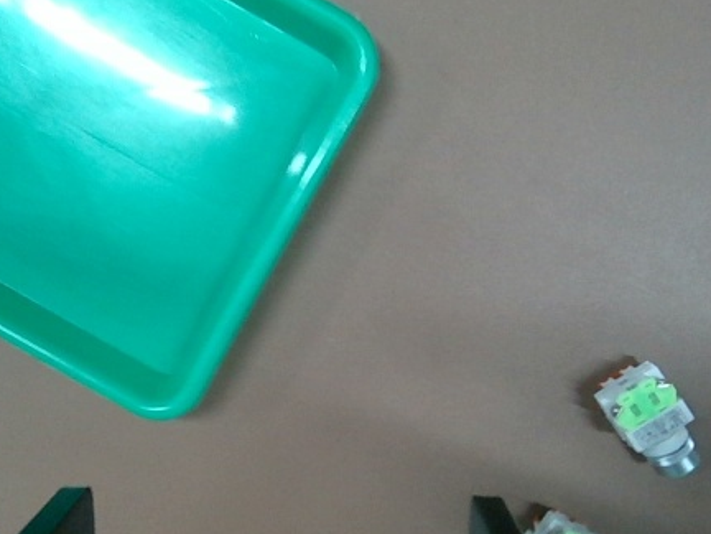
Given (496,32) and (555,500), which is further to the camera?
(555,500)

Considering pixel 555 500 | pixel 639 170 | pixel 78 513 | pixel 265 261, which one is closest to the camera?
pixel 78 513

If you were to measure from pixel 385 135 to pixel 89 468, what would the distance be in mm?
277

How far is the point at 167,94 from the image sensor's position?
36.6cm

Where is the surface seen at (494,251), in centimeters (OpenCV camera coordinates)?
(8.1, -0.9, 37.9)

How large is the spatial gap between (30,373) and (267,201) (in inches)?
7.31

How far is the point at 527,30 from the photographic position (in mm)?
364

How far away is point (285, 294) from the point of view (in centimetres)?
38.1

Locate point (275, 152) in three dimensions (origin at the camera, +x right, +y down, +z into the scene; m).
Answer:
(-0.046, -0.066, 0.369)

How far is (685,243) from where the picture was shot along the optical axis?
379mm

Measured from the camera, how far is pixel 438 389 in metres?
0.39

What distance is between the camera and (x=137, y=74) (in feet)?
1.20

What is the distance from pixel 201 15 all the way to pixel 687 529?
42.6cm

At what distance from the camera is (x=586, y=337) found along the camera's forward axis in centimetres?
38.5

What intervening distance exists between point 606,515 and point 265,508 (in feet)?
0.70

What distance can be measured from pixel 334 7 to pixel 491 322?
0.20 meters

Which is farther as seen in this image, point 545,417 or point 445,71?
point 545,417

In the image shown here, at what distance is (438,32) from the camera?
0.36 metres

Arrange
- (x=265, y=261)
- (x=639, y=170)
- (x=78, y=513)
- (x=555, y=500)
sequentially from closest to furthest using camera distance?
(x=78, y=513) < (x=265, y=261) < (x=639, y=170) < (x=555, y=500)

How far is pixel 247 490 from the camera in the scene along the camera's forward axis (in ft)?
1.30

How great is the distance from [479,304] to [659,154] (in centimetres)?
13.1

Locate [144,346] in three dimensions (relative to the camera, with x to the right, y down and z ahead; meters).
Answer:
(-0.129, 0.049, 0.382)

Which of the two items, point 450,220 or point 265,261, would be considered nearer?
point 265,261
